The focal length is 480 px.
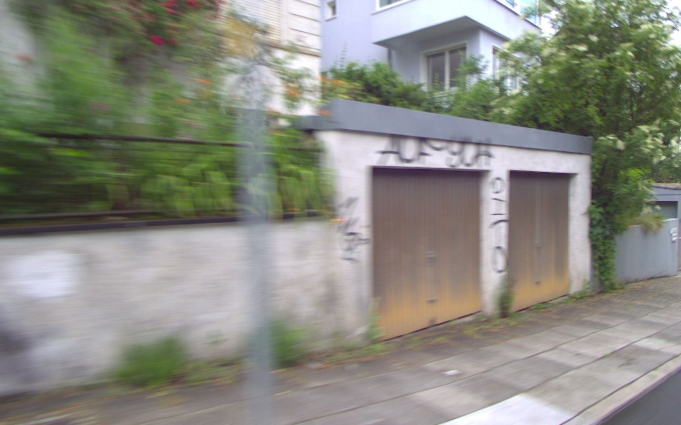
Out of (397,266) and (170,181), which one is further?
(397,266)

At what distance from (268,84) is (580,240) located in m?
7.84

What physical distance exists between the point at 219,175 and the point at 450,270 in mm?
3296

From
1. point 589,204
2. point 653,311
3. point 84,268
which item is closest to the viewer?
point 84,268

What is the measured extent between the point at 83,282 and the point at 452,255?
4.32m

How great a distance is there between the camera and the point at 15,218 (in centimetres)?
368

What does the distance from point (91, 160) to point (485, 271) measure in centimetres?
515

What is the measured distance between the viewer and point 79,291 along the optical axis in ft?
11.7

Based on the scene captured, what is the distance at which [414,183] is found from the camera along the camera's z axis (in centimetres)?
582

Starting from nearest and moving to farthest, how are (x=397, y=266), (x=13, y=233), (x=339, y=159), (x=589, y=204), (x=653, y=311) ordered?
(x=13, y=233), (x=339, y=159), (x=397, y=266), (x=653, y=311), (x=589, y=204)

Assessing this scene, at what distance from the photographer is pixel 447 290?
245 inches

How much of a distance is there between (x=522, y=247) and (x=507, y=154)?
1530mm

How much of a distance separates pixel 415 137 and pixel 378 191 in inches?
31.6

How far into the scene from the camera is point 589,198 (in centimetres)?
853

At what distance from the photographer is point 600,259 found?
8795 millimetres

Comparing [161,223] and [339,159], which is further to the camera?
[339,159]

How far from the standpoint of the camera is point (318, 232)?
4878mm

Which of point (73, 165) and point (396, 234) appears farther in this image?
point (396, 234)

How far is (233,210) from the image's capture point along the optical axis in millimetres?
4589

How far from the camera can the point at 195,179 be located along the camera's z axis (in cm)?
450

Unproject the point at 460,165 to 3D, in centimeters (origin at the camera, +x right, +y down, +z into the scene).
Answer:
(159, -60, 615)

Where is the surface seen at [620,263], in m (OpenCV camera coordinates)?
(5.93, 1.04, 9.55)

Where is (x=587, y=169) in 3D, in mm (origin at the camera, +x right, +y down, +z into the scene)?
(4559, -761, 8430)
